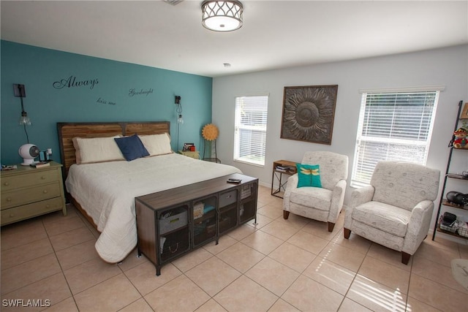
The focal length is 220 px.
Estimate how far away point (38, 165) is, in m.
2.902
